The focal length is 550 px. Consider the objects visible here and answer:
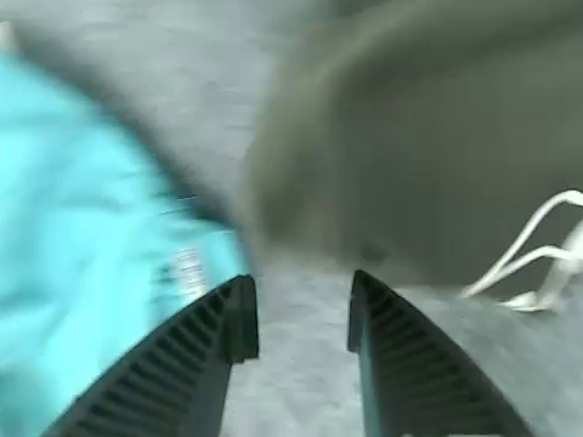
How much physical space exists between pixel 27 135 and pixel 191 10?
0.286 ft

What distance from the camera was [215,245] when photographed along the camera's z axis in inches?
9.29

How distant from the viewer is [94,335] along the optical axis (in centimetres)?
24.3

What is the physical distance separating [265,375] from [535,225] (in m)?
0.145

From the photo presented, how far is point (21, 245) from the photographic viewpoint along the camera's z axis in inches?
8.93

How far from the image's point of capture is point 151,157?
0.256 meters

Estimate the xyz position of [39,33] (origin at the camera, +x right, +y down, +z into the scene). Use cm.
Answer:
(-11.5, -8.5, 25.0)

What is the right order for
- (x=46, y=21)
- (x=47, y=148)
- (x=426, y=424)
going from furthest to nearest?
(x=46, y=21) > (x=47, y=148) > (x=426, y=424)

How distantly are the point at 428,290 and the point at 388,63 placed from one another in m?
0.102

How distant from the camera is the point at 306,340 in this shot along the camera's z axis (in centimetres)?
26.7

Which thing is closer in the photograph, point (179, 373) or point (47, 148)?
point (179, 373)

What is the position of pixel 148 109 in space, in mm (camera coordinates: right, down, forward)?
(-66, -50, 252)

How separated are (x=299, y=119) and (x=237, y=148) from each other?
3.2cm

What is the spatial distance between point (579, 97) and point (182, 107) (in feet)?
0.564

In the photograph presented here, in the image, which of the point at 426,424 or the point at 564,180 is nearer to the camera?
the point at 426,424

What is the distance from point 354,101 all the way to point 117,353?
0.492 feet

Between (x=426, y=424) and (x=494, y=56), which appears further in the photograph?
(x=494, y=56)

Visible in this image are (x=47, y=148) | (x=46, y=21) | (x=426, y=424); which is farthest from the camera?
(x=46, y=21)

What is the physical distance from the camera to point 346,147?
235 millimetres

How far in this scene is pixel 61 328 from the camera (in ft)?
0.807

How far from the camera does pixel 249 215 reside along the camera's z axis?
0.257 m

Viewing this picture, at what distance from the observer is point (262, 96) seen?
0.244 metres

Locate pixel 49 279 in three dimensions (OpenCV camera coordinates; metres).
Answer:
(-0.104, 0.026, 0.238)
